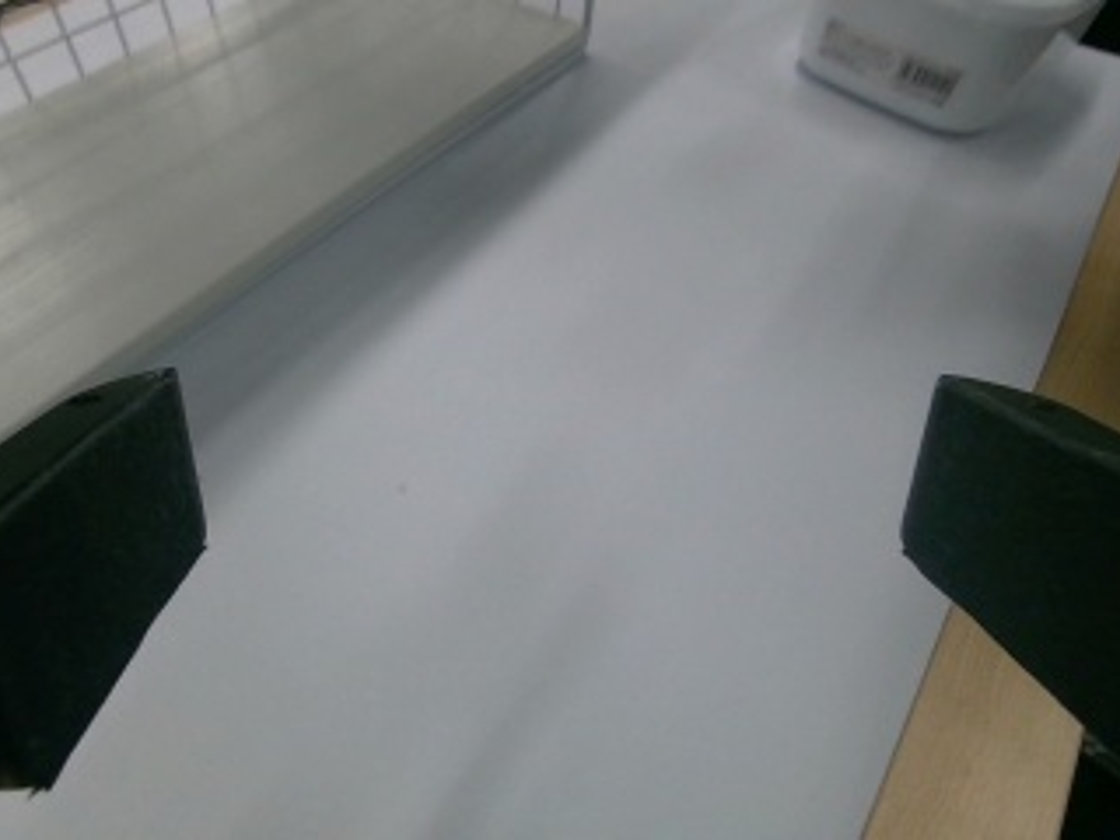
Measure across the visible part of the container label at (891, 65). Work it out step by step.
Real span ≈ 6.6 cm
Opposite edges: (825, 38), (954, 91)
Span in pixels = √((954 − 825)² + (91 − 38)²) = 139 px
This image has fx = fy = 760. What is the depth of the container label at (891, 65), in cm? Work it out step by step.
Depth = focal length × real span / span in pixels = 760 × 6.6 / 139 = 36.1 cm
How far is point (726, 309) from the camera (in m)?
0.285
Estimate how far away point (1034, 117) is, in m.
0.376
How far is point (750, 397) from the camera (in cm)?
25.9
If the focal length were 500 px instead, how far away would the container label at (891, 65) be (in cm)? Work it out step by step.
Depth = focal length × real span / span in pixels = 500 × 6.6 / 139 = 23.7 cm
